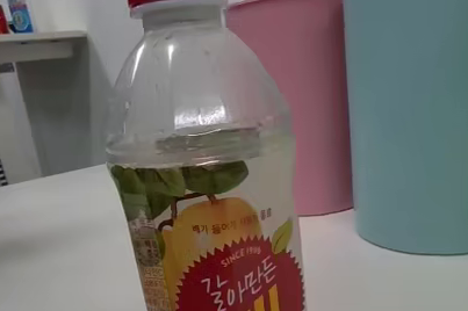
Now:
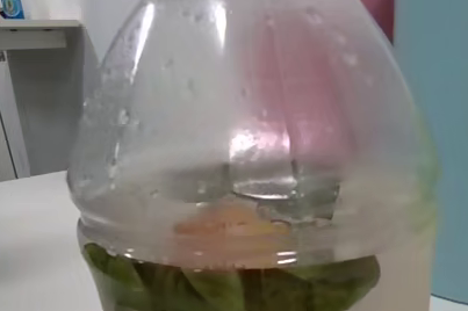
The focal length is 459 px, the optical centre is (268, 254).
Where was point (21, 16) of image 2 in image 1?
[30, 30]
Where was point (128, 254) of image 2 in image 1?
[132, 166]
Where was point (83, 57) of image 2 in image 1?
[88, 64]
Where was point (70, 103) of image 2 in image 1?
[78, 109]
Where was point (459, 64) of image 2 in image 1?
[389, 58]
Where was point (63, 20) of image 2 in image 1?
[68, 30]
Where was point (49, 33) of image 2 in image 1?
[56, 43]
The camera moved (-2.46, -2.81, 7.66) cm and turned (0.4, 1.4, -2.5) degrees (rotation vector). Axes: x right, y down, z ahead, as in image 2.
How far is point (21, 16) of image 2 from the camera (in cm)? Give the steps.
In image 1: (30, 30)
Lens distortion: small
With the camera's turn undone = (30, 30) rotated by (-0.4, -1.4, 2.5) degrees = (27, 21)
Shift in x = 27 − 21 = 6 px, too small to triangulate
Depth ≈ 135.4 cm
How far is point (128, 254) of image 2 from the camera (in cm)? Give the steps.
In image 1: (132, 166)
Lens distortion: small
With the camera's turn undone = (132, 166) rotated by (-0.4, -1.4, 2.5) degrees = (124, 163)
Shift in y = 163 − 254 = -91 px
Pixels from centre = 163 − 254 = -91 px
Depth = (focal length × move down − pixels from centre × move ahead) / shift = (459 × (-2.81) − (-91) × 7.66) / (-91) = (-1289.79 − (-697.06)) / (-91) = -592.73 / (-91) = 6.5 cm
